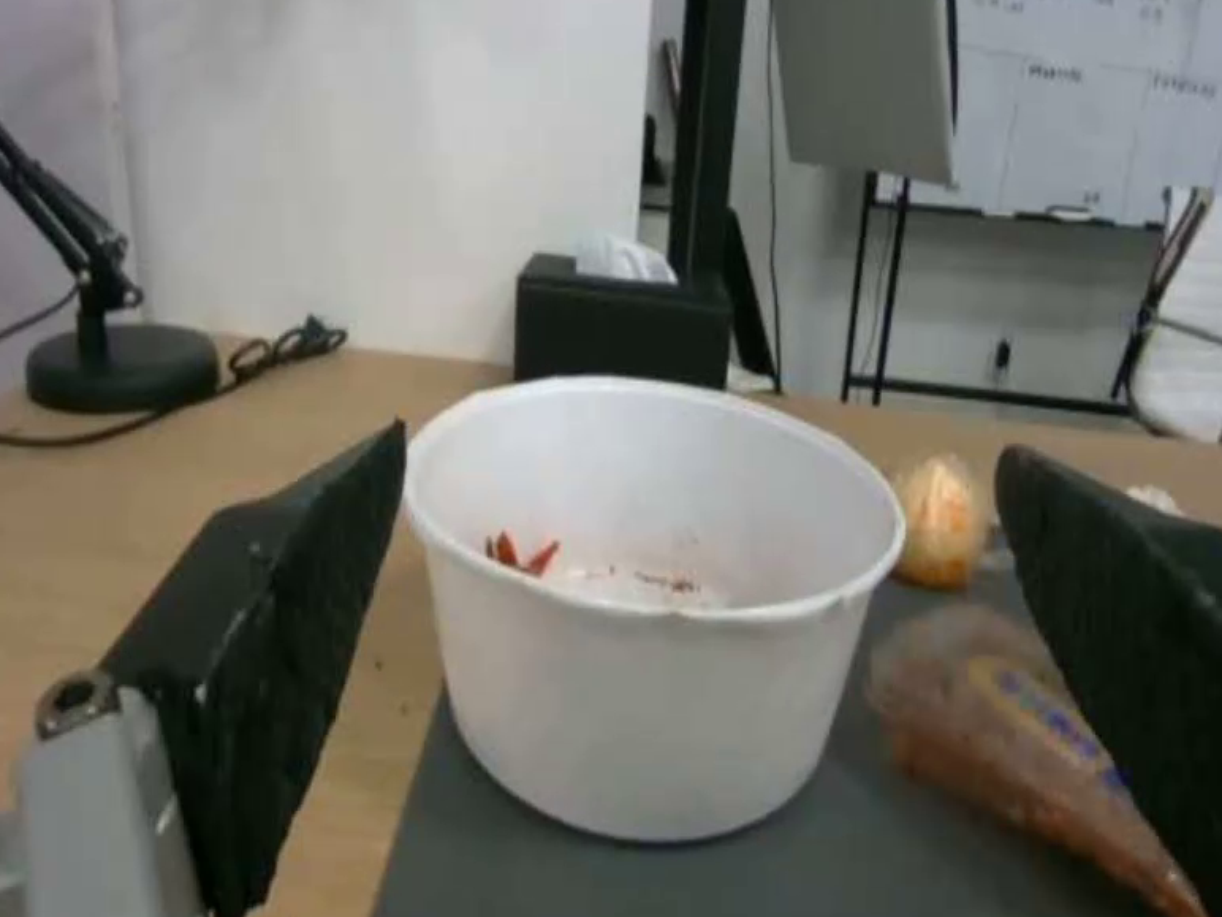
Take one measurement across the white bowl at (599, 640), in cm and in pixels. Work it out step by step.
Physical size ≈ 22.0 cm
Endpoints: (535, 807), (696, 390)
Apparent size = √((696 - 535)² + (807 - 390)²) = 447 px
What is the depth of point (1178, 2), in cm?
263.5
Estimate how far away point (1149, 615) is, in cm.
8.9
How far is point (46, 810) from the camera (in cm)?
6.5
